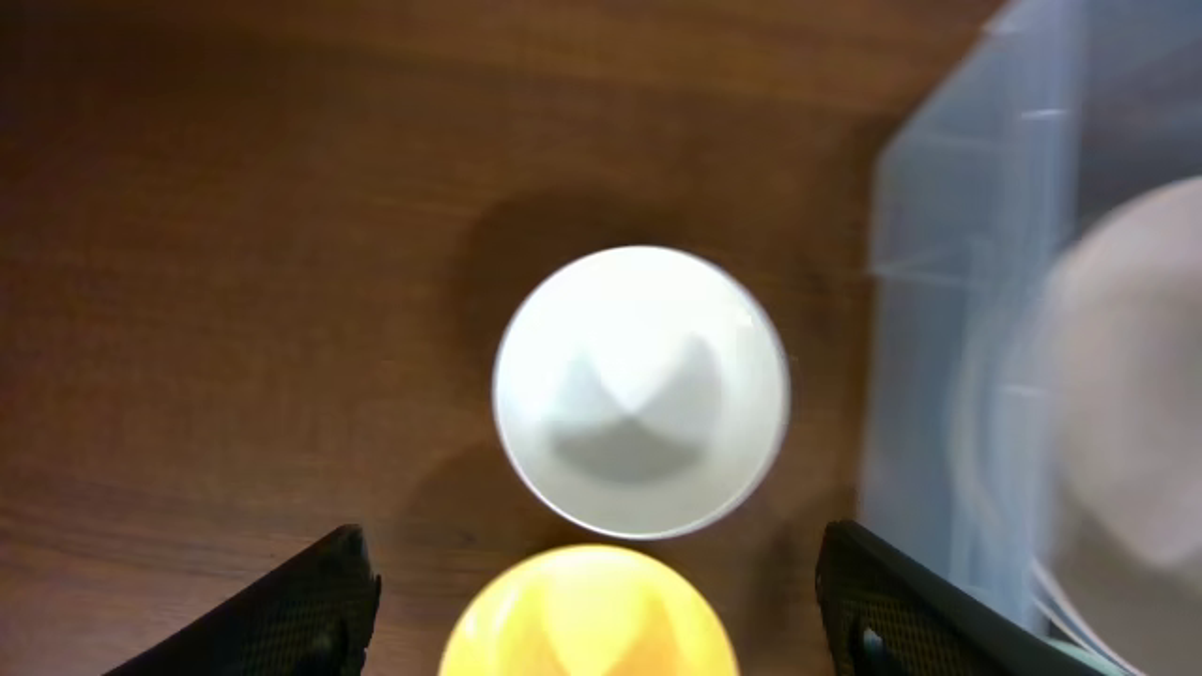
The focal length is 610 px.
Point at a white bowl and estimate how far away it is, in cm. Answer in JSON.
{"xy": [641, 376], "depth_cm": 30.0}
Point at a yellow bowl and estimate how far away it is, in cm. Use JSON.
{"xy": [590, 611], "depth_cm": 28.5}
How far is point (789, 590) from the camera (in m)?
0.292
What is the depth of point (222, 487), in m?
0.286
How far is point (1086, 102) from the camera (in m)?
0.282
